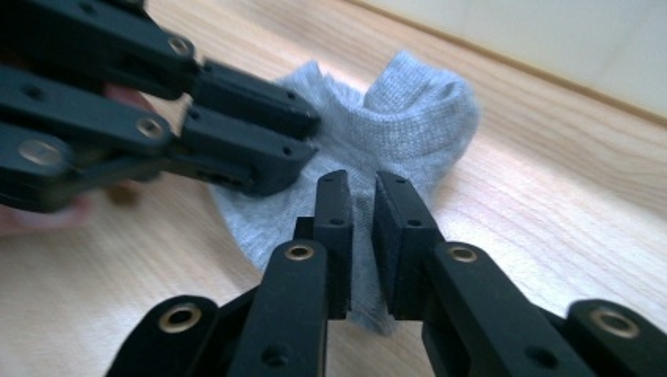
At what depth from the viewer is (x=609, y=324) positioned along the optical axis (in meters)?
0.05

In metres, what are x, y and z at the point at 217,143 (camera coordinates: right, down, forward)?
(-0.032, -0.012, 0.094)

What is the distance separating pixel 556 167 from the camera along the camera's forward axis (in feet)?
0.41

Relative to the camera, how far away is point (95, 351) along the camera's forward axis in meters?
0.11

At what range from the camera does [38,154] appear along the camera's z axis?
0.07 meters

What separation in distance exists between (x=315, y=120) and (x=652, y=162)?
4.86 inches

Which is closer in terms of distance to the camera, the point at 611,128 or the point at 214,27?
the point at 611,128

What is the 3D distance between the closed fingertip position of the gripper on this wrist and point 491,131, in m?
0.07

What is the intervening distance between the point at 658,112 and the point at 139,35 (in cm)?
17.9

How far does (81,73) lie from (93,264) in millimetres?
68

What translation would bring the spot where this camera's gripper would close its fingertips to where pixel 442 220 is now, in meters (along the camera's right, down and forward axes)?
(0.030, 0.005, 0.008)

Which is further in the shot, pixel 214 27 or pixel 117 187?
pixel 214 27

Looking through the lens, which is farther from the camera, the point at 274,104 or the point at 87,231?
the point at 87,231

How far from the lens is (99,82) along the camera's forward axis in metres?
0.10

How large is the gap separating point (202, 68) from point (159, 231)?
0.06 m

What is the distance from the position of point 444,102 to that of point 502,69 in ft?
0.29

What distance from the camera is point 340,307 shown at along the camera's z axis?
76 millimetres

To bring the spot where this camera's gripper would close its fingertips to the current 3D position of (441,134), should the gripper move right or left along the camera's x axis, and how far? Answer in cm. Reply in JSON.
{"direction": "right", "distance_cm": 2.0}

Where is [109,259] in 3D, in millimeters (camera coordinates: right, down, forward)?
(-82, 26, 124)

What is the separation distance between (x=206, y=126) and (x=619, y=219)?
0.14 metres

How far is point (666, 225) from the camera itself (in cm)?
11.2

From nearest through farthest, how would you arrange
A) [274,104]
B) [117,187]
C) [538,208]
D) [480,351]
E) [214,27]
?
[480,351], [274,104], [538,208], [117,187], [214,27]

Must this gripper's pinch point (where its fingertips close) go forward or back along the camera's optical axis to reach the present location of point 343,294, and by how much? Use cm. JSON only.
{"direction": "back", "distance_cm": 3.7}

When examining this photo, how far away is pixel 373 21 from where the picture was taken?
0.585 ft

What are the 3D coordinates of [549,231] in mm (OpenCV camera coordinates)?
(73, 15, 115)

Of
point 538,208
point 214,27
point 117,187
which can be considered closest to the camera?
point 538,208

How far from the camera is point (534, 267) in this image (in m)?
0.11
